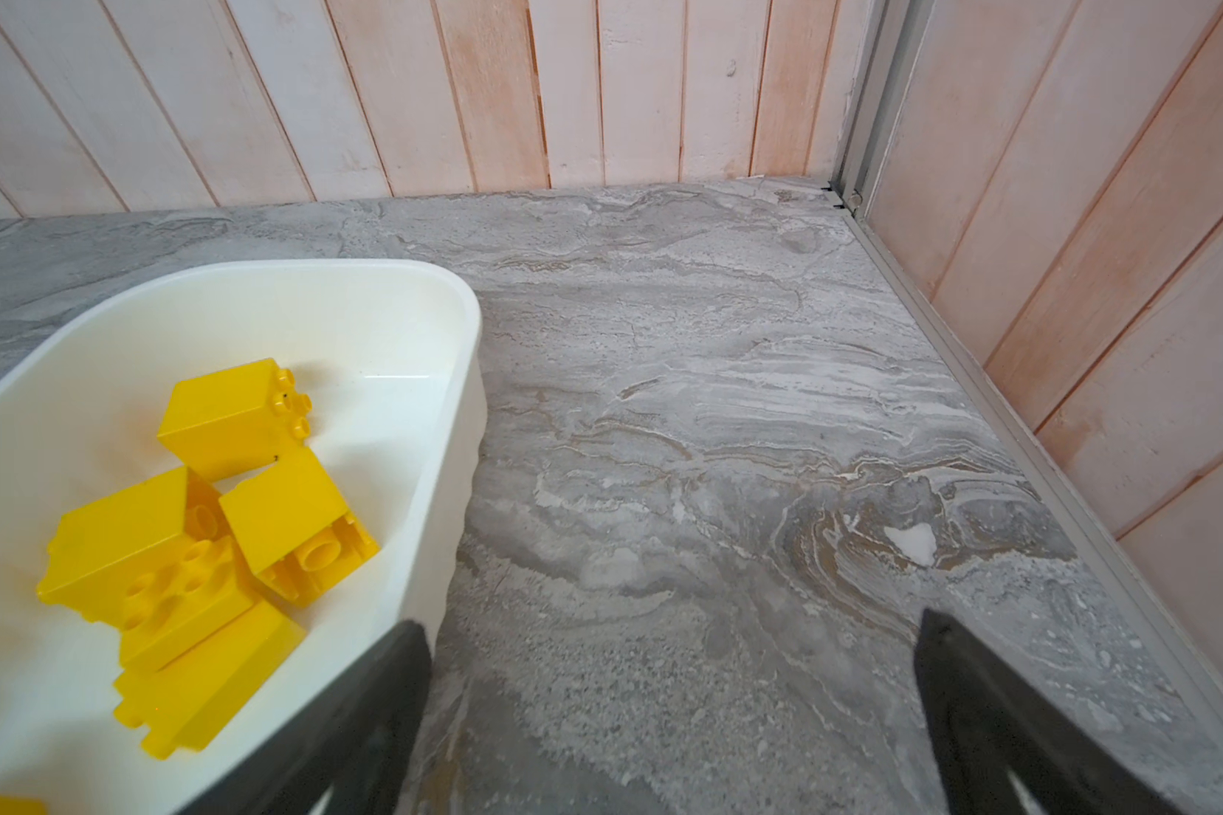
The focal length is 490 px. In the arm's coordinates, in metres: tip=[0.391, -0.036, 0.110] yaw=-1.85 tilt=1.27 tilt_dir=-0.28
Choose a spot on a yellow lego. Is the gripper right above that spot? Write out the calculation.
Yellow lego: at (234, 419)
Spot straight below the gripper: (660, 758)
Error right in the picture ~ -0.183 m
Error up in the picture ~ 0.107 m
Picture right, in the arm's axes = (cos(yaw), sin(yaw)) = (cos(-1.85), sin(-1.85)) = (-0.276, -0.961)
Picture up, in the arm's axes = (-sin(yaw), cos(yaw)) = (0.961, -0.276)
Move = error right * picture right + error up * picture up = -0.183 * (-0.276, -0.961) + 0.107 * (0.961, -0.276) = (0.153, 0.146) m
Target = tip + move = (0.391, -0.036) + (0.153, 0.146) = (0.544, 0.110) m
Distance to move = sqrt(0.153**2 + 0.146**2) = 0.211 m
Lined up (within 0.02 m)? 0.211 >= 0.02, so no
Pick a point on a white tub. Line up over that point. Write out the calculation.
White tub: at (371, 327)
Spot straight below the gripper: (660, 758)
Error right in the picture ~ -0.142 m
Error up in the picture ~ 0.156 m
Picture right, in the arm's axes = (cos(yaw), sin(yaw)) = (cos(-1.85), sin(-1.85)) = (-0.276, -0.961)
Picture up, in the arm's axes = (-sin(yaw), cos(yaw)) = (0.961, -0.276)
Move = error right * picture right + error up * picture up = -0.142 * (-0.276, -0.961) + 0.156 * (0.961, -0.276) = (0.189, 0.093) m
Target = tip + move = (0.391, -0.036) + (0.189, 0.093) = (0.580, 0.057) m
Distance to move = sqrt(0.189**2 + 0.093**2) = 0.211 m
Already lined up (within 0.02 m)? 0.211 >= 0.02, so no
